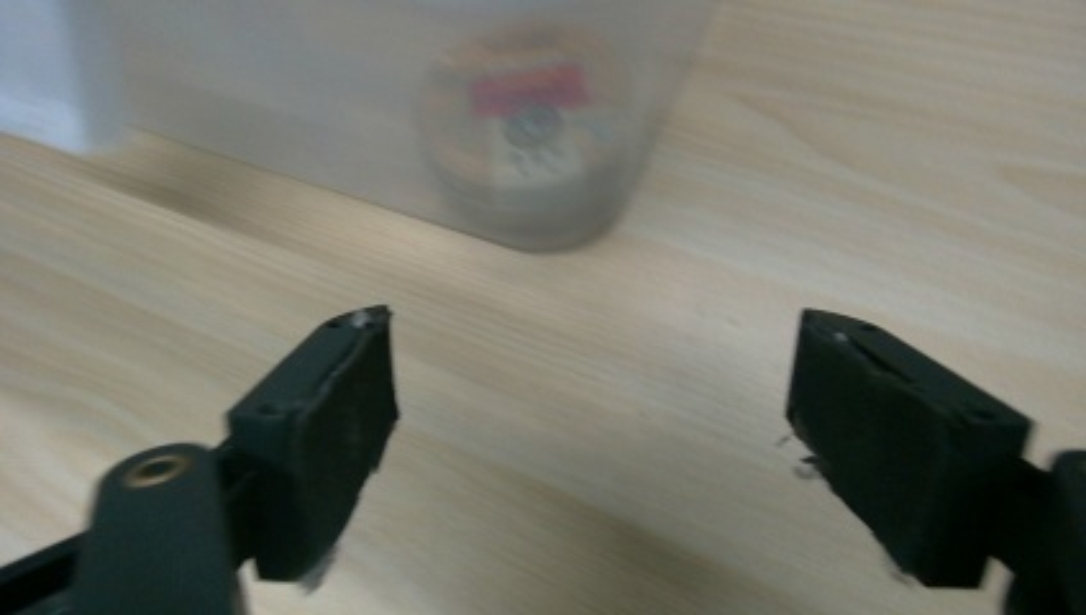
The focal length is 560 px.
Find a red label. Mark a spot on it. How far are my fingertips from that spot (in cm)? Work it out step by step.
Where the fingertips would meet: at (586, 339), depth ≈ 11.2 cm
Red label: at (549, 85), depth ≈ 17.6 cm
Ahead = object depth − fingertip depth = 17.6 − 11.2 = 6.4 cm
Right of the fingertips ≈ -0.7 cm
Down from the fingertips ≈ -7.7 cm
Straight-line distance = √(ahead² + right² + down²) = √(6.4² + (-0.7)² + (-7.7)²) = 10.0 cm
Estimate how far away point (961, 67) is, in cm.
20.3
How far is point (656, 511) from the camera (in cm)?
14.4
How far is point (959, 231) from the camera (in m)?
0.173
